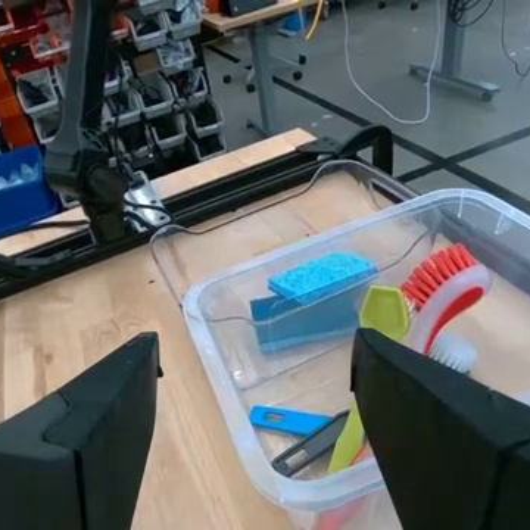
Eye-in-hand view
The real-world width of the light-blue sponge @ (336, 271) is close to 3 cm.
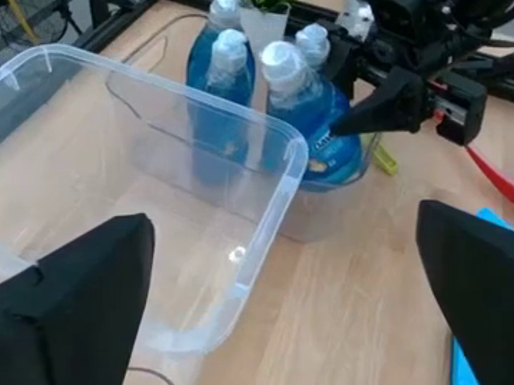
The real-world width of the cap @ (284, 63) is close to 4 cm.
